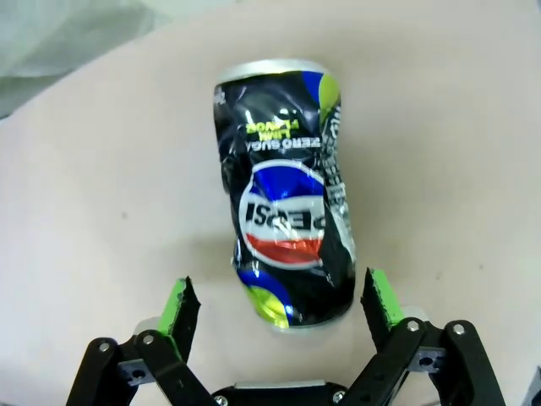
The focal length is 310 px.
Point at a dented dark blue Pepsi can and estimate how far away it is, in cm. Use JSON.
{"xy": [276, 106], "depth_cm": 10.8}
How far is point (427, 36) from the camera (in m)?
0.14
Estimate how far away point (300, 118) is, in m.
0.11
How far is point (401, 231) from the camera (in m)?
0.17
